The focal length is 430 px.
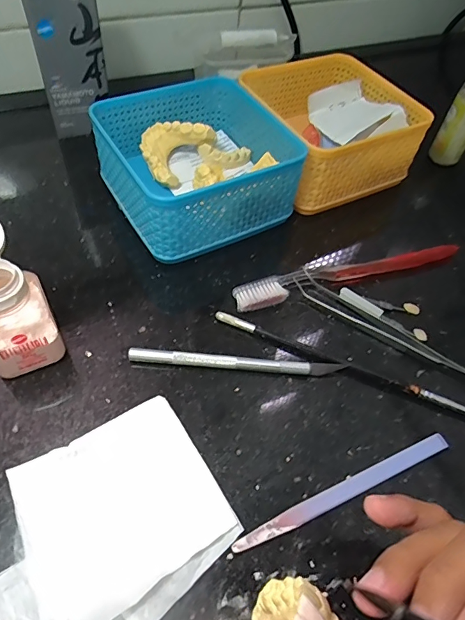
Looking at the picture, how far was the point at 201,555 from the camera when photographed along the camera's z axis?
0.21 m

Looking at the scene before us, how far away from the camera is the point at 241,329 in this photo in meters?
0.30

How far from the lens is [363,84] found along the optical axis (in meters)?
0.41

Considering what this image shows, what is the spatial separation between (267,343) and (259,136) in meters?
0.19

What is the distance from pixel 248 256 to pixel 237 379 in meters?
0.11

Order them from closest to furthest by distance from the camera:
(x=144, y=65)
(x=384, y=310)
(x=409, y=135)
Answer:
(x=384, y=310) < (x=409, y=135) < (x=144, y=65)

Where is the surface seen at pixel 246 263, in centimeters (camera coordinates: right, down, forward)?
(1.1, -3.6, 33.6)

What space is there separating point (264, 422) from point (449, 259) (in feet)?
0.67

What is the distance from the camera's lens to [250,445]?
25.1 cm

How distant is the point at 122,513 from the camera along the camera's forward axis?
22.0 cm

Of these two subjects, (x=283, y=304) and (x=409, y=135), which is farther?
(x=409, y=135)

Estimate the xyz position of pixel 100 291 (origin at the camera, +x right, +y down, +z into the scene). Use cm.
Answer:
(-9.3, -1.3, 30.8)

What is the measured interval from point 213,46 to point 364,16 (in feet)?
1.86

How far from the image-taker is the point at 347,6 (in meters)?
0.87

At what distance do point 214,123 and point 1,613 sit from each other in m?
0.38

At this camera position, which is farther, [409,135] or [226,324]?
[409,135]

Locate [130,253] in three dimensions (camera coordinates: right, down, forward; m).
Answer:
(-0.077, -0.043, 0.329)

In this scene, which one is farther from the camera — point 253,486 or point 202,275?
point 202,275

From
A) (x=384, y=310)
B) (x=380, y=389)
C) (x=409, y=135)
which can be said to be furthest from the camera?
(x=409, y=135)

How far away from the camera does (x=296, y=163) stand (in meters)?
0.32

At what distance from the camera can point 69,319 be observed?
11.50 inches

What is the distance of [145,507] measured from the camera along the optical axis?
0.733 feet

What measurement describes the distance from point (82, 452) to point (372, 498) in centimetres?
14.7
